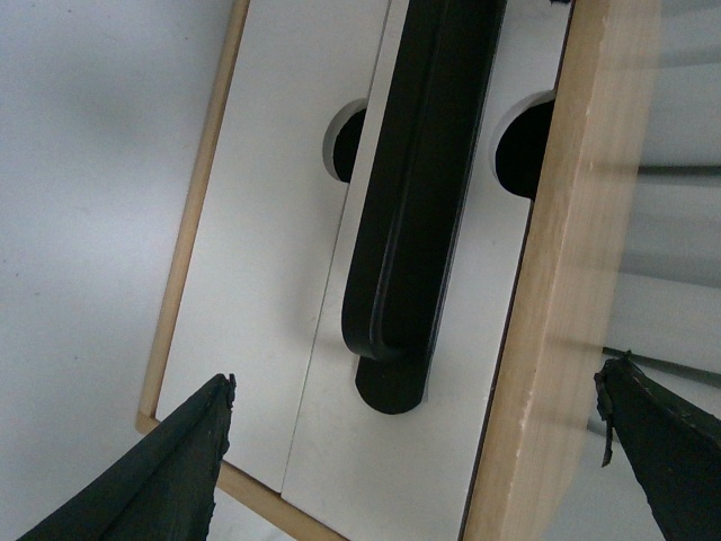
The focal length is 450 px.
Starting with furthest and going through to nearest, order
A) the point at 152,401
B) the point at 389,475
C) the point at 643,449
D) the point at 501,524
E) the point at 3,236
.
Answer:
the point at 152,401 > the point at 3,236 > the point at 389,475 > the point at 501,524 > the point at 643,449

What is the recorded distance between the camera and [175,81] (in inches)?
10.07

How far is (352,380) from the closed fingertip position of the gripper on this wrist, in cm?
8.7

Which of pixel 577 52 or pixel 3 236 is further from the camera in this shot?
pixel 3 236

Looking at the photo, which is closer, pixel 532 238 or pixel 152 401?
pixel 532 238

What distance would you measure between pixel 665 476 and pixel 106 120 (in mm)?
267

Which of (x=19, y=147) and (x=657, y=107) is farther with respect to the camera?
(x=657, y=107)

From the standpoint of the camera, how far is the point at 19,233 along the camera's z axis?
20.7cm

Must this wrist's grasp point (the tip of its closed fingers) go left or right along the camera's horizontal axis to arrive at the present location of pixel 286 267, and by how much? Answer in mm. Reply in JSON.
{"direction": "left", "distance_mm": 44}

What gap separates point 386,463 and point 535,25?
0.17m

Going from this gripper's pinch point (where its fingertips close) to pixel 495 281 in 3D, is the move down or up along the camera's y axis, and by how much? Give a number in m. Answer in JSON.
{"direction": "up", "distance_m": 0.021}

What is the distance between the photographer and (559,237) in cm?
14.9

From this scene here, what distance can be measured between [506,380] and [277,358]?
0.350 feet

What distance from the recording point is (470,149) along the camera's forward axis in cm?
16.9

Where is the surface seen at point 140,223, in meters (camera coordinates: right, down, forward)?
(-0.125, -0.030, 0.252)

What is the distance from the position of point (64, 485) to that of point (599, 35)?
321mm

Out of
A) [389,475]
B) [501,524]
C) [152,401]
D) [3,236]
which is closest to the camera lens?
[501,524]

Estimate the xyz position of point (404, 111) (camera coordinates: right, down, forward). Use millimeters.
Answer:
(15, -56, 151)

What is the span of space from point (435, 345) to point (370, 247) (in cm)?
4.6

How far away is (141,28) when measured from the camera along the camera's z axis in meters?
0.24

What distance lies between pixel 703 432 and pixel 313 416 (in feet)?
0.48

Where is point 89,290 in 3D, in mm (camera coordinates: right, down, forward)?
(-143, 7, 235)

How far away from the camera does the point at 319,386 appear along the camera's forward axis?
0.19m

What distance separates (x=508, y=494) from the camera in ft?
0.48

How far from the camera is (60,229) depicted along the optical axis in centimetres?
22.0

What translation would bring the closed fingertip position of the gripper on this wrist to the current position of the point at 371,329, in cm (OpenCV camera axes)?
(-0.5, -0.5, 4.8)

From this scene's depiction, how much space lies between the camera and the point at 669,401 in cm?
8.2
